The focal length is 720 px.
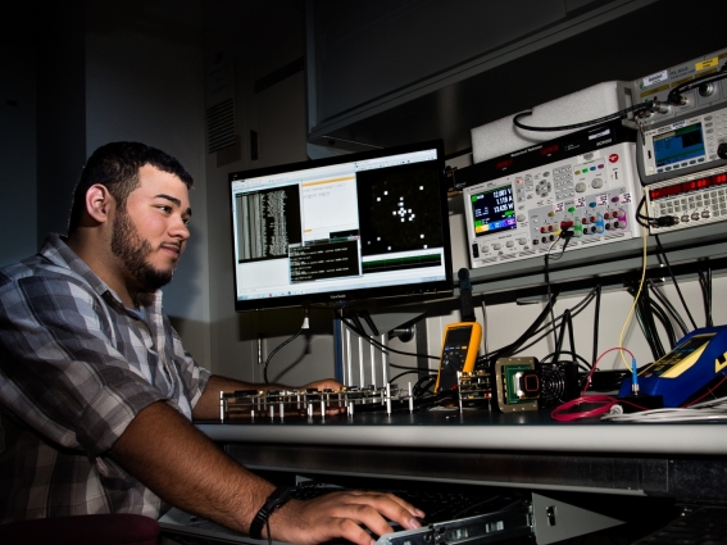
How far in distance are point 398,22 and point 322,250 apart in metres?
0.62

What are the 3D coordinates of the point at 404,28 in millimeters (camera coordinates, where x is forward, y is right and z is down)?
(1731, 100, -577)

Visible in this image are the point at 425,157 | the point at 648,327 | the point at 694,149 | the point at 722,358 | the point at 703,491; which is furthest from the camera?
the point at 425,157

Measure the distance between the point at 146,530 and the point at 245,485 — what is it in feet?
1.04

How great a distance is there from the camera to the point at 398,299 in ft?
6.64

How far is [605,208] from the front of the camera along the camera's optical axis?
145cm

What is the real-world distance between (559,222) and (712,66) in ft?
1.39

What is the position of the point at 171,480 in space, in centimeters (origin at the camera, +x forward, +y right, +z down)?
(111, -29, 31)

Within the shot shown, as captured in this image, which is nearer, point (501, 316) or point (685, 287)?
point (685, 287)

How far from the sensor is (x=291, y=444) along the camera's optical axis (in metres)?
1.28

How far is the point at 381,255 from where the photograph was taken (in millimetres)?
1888

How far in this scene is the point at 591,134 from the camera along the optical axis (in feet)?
4.83

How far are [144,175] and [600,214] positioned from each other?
983 mm

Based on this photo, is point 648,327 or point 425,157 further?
point 425,157

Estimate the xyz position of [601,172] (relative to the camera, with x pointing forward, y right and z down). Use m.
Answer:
(1.46, 0.49, -0.21)

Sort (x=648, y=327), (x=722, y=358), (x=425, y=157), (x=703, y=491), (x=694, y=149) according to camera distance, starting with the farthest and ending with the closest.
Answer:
(x=425, y=157), (x=648, y=327), (x=694, y=149), (x=722, y=358), (x=703, y=491)

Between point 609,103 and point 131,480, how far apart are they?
1176 millimetres

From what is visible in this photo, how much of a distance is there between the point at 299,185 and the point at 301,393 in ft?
2.30

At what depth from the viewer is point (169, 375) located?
1663 millimetres

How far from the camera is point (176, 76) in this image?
3.08 m

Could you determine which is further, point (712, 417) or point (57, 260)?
point (57, 260)

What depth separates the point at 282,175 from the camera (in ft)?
6.73

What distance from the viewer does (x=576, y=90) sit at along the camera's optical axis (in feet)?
5.49
